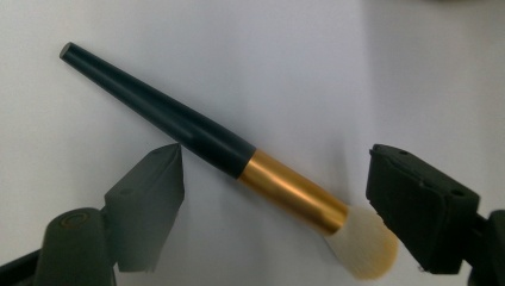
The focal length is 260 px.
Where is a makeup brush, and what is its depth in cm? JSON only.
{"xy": [362, 241], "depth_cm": 9.4}
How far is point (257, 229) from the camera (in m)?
0.13
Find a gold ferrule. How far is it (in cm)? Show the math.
Pixel: (275, 181)
Edges: (248, 164), (342, 224)
Apparent size = √((342 − 248)² + (224 − 164)²) = 112 px
Physical size ≈ 4.6 cm
Depth = focal length × physical size / apparent size = 260 × 4.6 / 112 = 10.7 cm
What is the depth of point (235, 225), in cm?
12.6
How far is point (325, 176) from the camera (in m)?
0.12
